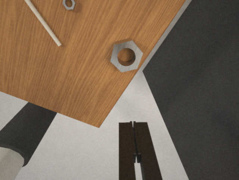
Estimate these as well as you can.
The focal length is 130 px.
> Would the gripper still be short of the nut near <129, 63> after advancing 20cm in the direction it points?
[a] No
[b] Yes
a
